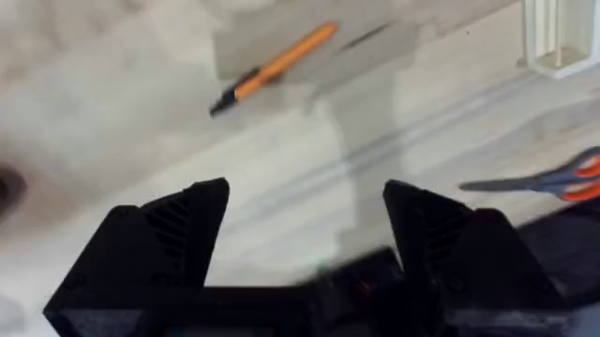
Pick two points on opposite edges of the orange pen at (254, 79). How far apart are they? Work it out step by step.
Actual size ~ 14.5 cm
Endpoints: (210, 110), (336, 24)
Size in the image = sqrt((336 - 210)**2 + (110 - 24)**2) = 153 px
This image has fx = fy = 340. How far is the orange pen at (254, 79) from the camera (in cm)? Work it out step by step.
Depth = focal length * actual size / size in the image = 340 * 14.5 / 153 = 32.2 cm
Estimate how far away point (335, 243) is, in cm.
46.8
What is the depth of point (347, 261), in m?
0.490
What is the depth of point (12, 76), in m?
0.299
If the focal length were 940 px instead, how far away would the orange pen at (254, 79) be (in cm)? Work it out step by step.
Depth = focal length * actual size / size in the image = 940 * 14.5 / 153 = 89.1 cm
